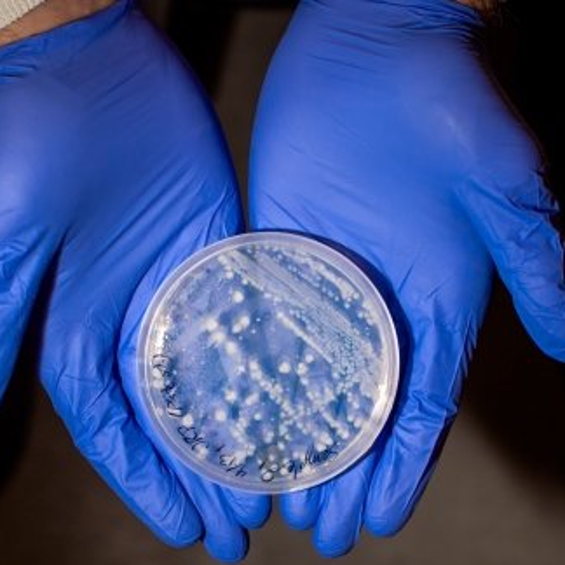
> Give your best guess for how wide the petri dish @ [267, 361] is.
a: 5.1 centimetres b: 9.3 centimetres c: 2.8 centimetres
b
